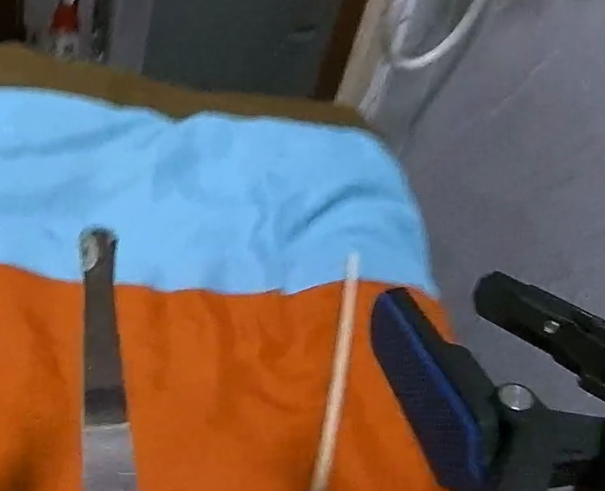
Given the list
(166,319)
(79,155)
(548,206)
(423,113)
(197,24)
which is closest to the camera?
(166,319)

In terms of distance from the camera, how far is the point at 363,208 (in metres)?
0.349

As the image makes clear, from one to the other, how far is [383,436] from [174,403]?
0.331ft

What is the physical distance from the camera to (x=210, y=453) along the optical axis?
0.192m

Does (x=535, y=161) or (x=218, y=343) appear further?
(x=535, y=161)

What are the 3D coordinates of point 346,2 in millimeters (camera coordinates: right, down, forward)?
(103, -456, 862)

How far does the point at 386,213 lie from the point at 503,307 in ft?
0.591

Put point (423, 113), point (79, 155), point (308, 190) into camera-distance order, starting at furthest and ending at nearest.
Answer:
point (423, 113) → point (308, 190) → point (79, 155)

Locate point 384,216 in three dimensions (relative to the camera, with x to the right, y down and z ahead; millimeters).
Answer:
(60, -19, 353)

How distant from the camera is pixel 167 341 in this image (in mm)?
227

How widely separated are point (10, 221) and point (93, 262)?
0.052m

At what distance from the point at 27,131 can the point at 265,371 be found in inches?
8.23

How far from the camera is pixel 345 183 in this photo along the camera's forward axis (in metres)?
0.352

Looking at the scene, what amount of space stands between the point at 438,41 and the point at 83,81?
2.271ft

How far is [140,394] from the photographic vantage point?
0.200 meters

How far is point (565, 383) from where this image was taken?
0.630 meters

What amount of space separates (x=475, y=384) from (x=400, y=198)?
0.988 ft

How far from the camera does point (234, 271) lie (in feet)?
0.902

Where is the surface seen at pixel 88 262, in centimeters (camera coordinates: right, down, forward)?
(-11.1, 1.1, 24.0)

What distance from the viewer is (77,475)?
162 mm

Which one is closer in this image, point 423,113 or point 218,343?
point 218,343

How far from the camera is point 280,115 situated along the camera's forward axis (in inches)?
15.62

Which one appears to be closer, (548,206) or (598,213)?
(598,213)
